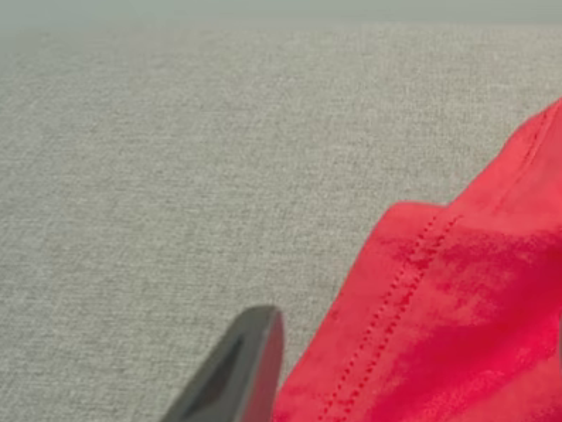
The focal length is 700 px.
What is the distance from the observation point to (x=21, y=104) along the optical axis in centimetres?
36.4

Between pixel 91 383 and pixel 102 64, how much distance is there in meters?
0.23

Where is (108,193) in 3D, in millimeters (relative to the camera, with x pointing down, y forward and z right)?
(-7, 282, -64)

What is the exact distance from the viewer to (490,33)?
393mm

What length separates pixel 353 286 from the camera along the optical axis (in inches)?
7.09

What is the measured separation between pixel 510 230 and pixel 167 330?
10.7cm

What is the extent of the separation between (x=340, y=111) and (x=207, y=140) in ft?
0.20

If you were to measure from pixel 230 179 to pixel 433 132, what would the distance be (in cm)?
8.7

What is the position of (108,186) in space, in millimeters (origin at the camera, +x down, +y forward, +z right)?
(-10, 287, -66)

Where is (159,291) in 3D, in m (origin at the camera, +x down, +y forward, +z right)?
(0.026, 0.232, -0.038)

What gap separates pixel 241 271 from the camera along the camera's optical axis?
23.4cm

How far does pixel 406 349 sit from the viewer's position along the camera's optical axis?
0.17 m

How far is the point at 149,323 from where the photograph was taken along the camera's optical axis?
0.723ft

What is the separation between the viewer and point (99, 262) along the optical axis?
0.25m

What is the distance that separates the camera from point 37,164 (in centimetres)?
30.9

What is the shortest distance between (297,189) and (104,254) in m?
0.07

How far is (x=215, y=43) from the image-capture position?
0.41 metres
